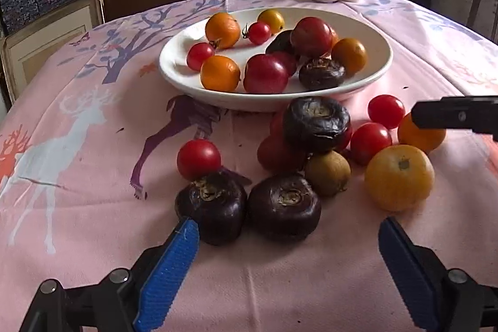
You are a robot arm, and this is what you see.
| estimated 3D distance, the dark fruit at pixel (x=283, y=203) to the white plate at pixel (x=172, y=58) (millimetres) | 221 |
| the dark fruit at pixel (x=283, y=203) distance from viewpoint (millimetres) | 143 |
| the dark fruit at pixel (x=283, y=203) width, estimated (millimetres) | 39 |
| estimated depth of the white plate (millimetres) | 270 |
